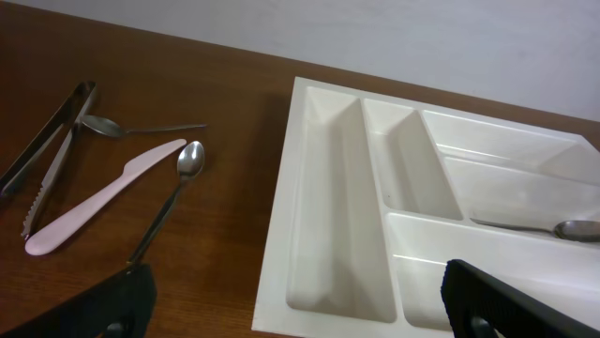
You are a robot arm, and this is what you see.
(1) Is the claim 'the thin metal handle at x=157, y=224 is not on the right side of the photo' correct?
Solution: yes
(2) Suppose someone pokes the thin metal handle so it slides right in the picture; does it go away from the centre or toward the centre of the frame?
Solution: toward the centre
